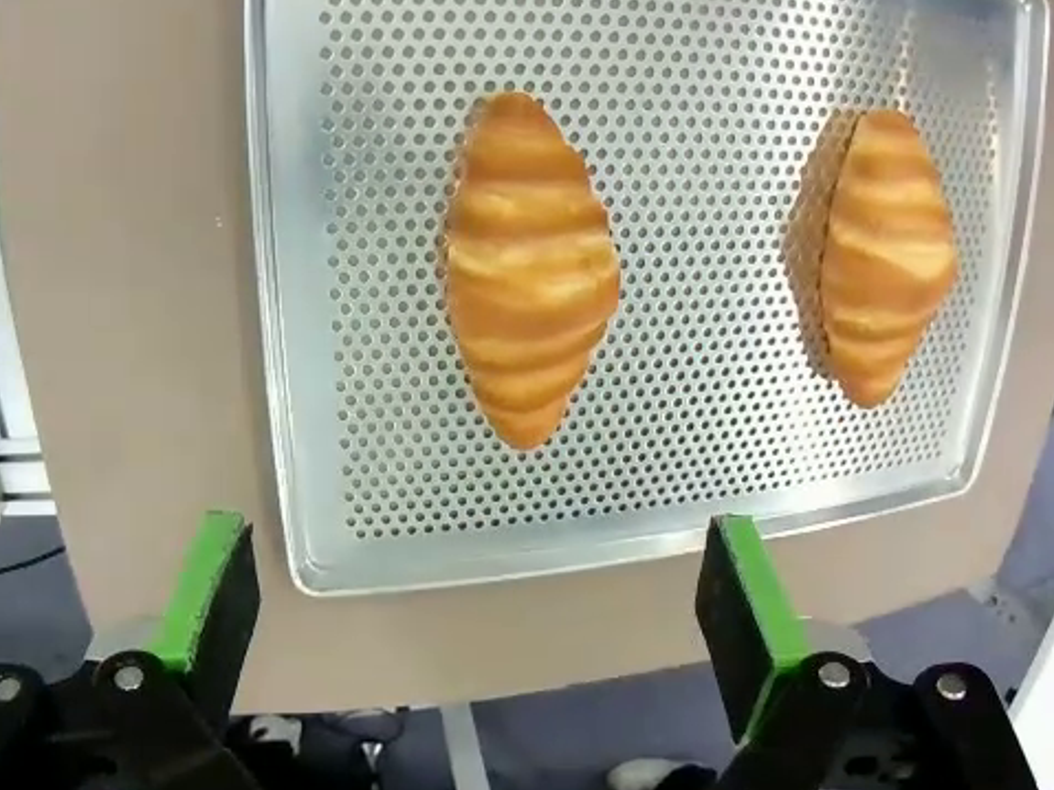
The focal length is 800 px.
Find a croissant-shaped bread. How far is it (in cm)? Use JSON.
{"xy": [533, 262], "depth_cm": 28.8}
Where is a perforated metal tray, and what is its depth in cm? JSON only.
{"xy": [694, 47], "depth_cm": 32.0}
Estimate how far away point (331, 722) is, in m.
1.541
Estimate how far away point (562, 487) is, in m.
0.374
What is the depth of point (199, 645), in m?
0.097
